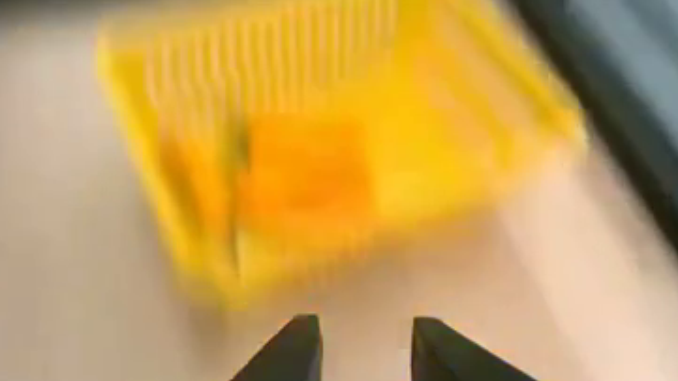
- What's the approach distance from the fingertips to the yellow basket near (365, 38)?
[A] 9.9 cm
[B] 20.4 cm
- [B] 20.4 cm
